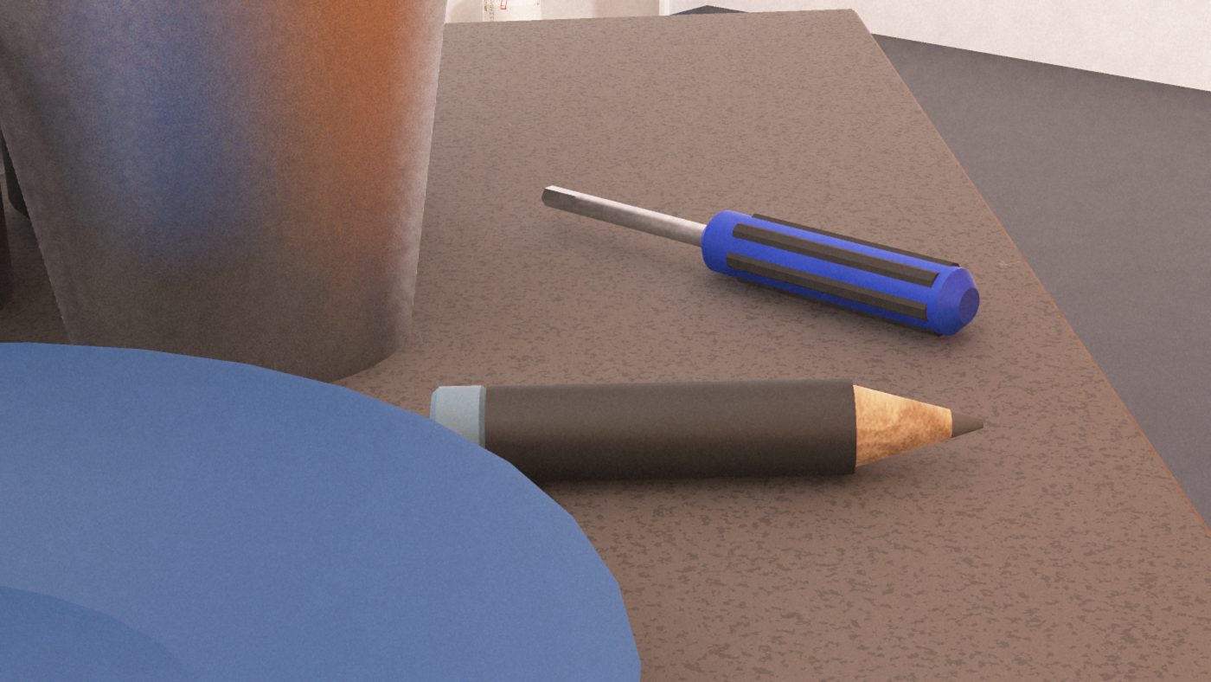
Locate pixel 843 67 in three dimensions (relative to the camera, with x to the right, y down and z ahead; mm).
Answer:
(67, -77, 586)

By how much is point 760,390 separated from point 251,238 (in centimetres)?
9.3

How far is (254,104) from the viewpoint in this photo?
0.344 meters

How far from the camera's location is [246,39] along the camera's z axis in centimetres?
33.8

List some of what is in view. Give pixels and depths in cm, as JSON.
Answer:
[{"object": "marker", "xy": [693, 427], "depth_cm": 32.6}]

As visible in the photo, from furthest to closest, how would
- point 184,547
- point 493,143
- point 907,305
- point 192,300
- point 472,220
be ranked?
1. point 493,143
2. point 472,220
3. point 907,305
4. point 192,300
5. point 184,547

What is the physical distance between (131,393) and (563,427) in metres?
0.068

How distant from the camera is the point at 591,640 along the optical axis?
0.803ft

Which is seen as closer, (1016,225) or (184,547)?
(184,547)

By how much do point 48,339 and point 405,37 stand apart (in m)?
0.100

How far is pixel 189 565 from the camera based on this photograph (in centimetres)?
29.3

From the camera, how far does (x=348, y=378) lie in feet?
1.242

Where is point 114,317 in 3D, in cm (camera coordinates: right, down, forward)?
(-8.7, -0.4, 36.7)

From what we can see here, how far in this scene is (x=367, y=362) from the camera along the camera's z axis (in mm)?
382

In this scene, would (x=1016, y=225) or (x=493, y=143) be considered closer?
(x=493, y=143)

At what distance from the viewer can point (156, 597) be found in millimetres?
289

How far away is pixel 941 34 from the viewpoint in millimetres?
3918

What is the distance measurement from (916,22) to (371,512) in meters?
3.767
